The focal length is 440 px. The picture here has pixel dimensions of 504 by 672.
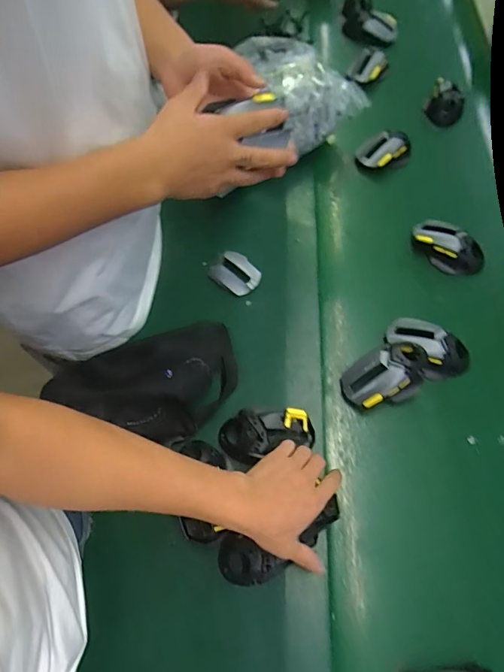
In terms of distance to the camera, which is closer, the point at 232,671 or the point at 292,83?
the point at 232,671

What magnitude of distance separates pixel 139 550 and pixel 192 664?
0.437 feet

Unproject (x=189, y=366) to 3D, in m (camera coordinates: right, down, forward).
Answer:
(-0.084, 0.041, 0.587)

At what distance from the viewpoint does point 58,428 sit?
1.114 feet

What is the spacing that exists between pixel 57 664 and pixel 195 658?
16.3 cm

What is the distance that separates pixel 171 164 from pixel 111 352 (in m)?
0.301

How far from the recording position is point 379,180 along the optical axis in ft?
2.580

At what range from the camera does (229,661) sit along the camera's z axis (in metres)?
0.482

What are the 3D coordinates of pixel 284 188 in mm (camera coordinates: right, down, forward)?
(55, -248, 737)

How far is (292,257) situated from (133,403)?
337 millimetres

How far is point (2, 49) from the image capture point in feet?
0.949

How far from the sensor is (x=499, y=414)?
0.597 m

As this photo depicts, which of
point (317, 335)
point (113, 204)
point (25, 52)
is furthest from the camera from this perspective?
point (317, 335)

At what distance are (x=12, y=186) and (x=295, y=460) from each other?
1.221 ft

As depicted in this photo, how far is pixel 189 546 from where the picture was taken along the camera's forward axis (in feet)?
1.766

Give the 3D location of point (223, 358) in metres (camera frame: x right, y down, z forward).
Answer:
(-0.038, 0.031, 0.595)

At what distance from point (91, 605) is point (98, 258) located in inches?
15.56

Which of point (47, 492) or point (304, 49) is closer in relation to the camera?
point (47, 492)

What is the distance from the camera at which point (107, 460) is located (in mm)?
357

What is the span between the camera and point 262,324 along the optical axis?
25.61 inches

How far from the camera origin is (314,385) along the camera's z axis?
1.978ft

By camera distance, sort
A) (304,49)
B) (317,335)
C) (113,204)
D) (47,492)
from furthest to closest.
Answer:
1. (304,49)
2. (317,335)
3. (113,204)
4. (47,492)

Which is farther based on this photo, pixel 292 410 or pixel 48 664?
pixel 292 410
